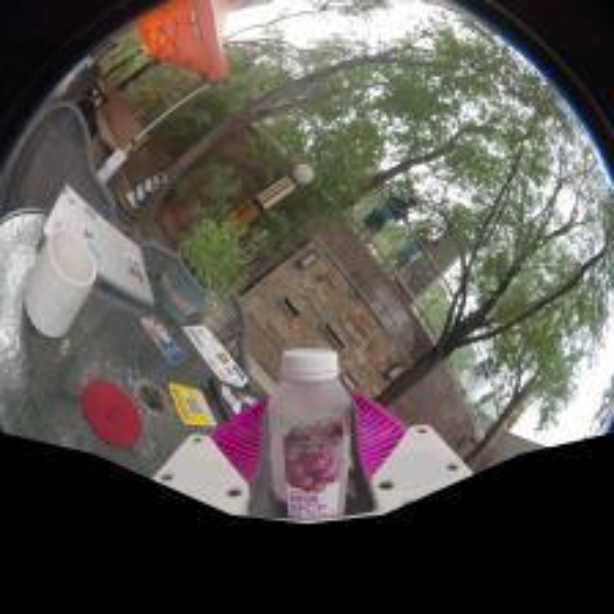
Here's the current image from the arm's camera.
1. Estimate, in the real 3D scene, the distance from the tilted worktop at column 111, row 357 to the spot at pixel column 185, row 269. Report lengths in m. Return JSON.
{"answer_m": 0.3}
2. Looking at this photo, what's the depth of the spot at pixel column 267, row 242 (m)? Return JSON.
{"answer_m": 2.6}
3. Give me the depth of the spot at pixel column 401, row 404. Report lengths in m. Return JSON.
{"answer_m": 3.6}
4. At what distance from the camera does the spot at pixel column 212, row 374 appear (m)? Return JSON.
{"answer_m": 0.5}
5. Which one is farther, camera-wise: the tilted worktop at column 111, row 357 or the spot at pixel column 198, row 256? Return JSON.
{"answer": "spot at pixel column 198, row 256"}
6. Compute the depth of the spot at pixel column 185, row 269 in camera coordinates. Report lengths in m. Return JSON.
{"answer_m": 0.5}
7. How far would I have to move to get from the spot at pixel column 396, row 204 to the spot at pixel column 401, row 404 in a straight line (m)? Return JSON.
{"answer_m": 3.3}
